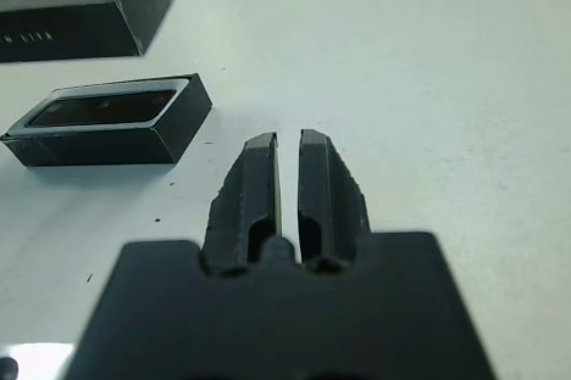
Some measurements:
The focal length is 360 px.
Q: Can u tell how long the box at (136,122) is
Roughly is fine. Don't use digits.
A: Eleven centimetres.
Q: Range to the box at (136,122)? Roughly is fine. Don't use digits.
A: Seventeen centimetres.
